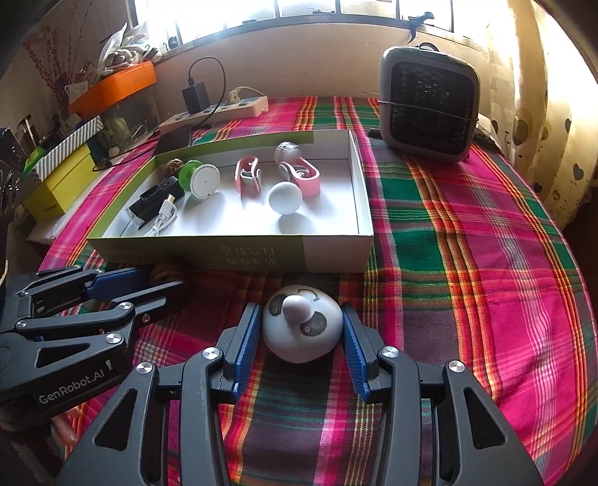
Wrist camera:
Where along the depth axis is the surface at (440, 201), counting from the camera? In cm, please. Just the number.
17.9

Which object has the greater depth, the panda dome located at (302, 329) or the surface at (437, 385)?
panda dome located at (302, 329)

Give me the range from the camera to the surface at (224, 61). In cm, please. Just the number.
41.1

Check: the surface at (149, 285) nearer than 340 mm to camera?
Yes.

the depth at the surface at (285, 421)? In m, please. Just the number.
0.091

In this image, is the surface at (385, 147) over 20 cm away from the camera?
Yes.

